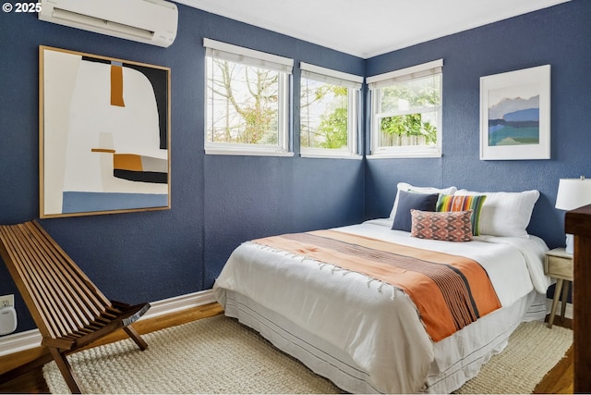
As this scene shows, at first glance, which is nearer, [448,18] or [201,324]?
[201,324]

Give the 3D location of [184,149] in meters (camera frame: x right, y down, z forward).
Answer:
(-0.93, -0.40, 3.20)

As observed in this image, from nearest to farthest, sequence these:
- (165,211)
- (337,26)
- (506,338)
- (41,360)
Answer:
1. (41,360)
2. (506,338)
3. (165,211)
4. (337,26)

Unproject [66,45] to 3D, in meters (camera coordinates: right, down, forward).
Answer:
(-1.58, -1.04, 2.64)

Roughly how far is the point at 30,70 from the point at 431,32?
3502 millimetres

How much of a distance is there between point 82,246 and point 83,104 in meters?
1.01

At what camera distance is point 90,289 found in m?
2.36

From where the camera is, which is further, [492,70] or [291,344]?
[492,70]

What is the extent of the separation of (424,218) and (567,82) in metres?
1.55

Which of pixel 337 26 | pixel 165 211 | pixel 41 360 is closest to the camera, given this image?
pixel 41 360

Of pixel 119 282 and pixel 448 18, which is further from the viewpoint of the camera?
pixel 448 18

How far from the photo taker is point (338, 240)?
3.04 meters

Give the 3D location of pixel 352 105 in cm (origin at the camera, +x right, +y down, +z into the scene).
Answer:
(69, -111, 463)

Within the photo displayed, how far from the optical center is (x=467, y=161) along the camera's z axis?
3707mm

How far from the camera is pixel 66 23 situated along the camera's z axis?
102 inches

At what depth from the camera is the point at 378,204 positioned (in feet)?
15.0

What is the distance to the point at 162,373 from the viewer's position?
87.2 inches

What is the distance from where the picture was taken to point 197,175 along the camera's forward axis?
3289 mm

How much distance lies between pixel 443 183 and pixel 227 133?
222 cm

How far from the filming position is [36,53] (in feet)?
8.29

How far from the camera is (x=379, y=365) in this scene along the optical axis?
1.74 meters

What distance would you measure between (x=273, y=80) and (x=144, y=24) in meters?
1.41

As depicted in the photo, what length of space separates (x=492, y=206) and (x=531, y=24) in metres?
1.58
